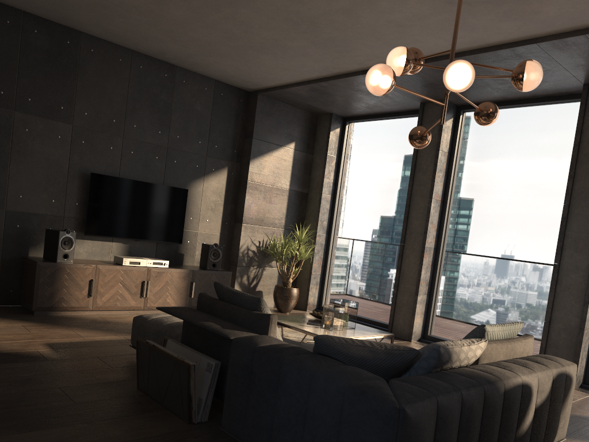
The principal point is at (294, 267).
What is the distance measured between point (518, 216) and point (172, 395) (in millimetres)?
4470

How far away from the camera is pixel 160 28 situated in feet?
17.0

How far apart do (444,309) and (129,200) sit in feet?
13.5

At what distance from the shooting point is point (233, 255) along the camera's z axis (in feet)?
23.8

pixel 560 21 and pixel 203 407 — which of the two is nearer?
pixel 203 407

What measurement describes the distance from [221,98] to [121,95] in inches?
55.8

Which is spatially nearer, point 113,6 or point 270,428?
point 270,428

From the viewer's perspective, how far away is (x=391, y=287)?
23.0ft

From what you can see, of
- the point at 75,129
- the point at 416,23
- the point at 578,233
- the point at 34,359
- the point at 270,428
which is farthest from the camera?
the point at 75,129

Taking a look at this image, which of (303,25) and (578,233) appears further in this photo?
(578,233)

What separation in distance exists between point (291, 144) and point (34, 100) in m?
3.47

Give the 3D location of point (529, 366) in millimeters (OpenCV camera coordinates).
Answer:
(1340, 566, 2897)

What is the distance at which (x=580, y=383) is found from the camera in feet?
16.7

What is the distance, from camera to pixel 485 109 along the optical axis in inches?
157

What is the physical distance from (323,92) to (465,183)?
214 centimetres

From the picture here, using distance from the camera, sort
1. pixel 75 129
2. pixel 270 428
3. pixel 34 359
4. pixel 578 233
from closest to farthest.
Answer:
pixel 270 428 < pixel 34 359 < pixel 578 233 < pixel 75 129

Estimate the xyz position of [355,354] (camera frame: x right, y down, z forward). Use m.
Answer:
(0.30, 0.42, 2.46)

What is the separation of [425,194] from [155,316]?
3801 millimetres

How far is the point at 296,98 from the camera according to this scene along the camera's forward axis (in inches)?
277

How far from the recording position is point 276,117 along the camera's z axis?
23.9 feet

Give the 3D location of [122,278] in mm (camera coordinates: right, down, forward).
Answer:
(-1936, 127, 5727)

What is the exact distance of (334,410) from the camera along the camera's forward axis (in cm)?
215

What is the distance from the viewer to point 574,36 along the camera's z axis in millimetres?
4052
